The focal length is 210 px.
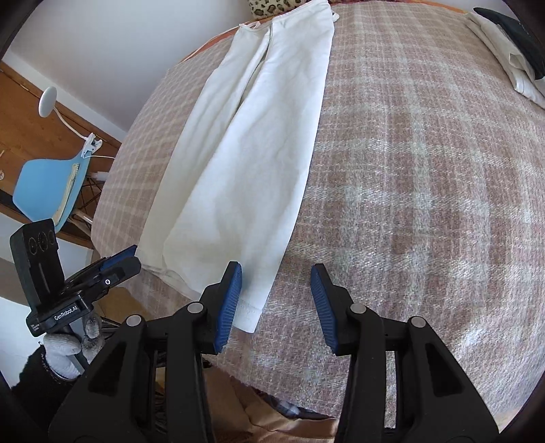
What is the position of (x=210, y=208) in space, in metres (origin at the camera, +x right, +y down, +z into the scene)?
(-0.050, -0.006, 0.163)

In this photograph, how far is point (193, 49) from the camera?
1.811 feet

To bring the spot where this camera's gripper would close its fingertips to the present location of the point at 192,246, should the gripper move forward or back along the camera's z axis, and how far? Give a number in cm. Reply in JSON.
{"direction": "forward", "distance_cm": 2.2}

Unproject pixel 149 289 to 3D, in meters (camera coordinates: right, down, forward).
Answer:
(-0.138, 0.081, 0.194)

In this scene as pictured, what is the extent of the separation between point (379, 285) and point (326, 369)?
62 millimetres

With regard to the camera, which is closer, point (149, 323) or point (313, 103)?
point (149, 323)

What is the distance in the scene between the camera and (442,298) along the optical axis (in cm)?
8.4

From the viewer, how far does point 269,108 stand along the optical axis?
18.3 centimetres

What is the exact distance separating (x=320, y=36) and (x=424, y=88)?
0.159 metres

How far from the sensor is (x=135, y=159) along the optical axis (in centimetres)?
33.1

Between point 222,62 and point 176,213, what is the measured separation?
26.0 cm

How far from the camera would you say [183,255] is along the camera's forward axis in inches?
5.90

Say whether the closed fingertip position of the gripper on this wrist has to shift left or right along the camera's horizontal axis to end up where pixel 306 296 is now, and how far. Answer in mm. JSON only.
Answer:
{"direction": "right", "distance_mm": 19}

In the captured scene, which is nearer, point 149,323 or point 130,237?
point 149,323

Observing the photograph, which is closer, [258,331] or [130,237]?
[258,331]

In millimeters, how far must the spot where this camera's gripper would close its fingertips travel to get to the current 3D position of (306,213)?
45

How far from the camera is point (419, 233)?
10.2 cm

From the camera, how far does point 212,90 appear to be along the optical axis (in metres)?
0.247

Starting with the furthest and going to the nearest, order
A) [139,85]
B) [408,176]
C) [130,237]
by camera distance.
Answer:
[139,85] → [130,237] → [408,176]

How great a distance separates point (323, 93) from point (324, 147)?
6.2 cm

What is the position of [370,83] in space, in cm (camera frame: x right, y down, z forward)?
(8.7, -11.9, 14.8)

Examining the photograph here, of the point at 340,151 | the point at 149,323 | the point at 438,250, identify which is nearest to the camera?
the point at 149,323

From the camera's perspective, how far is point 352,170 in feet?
0.435

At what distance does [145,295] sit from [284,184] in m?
0.195

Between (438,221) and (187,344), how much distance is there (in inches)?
5.53

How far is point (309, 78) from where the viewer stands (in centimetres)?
17.3

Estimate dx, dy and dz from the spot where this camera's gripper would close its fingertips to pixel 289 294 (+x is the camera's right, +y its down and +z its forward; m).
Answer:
(0.009, 0.013, -0.002)
